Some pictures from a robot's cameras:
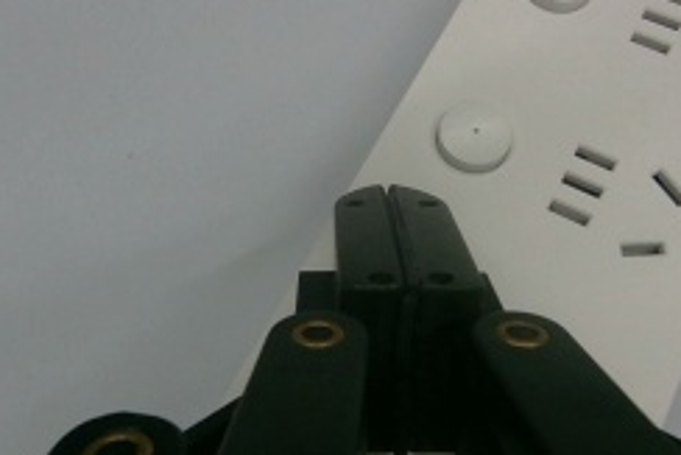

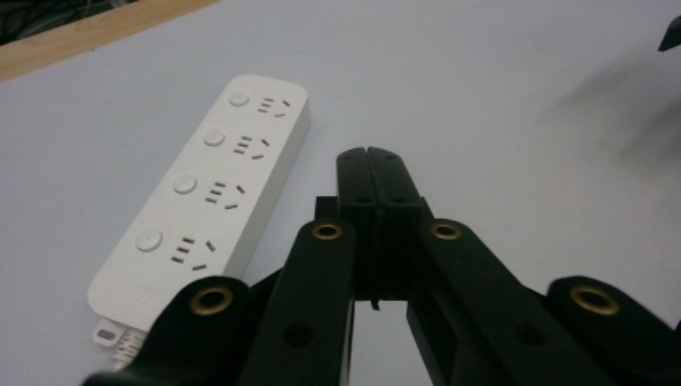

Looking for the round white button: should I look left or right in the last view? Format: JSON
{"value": "left"}
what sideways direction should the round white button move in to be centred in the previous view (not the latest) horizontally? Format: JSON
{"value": "left"}
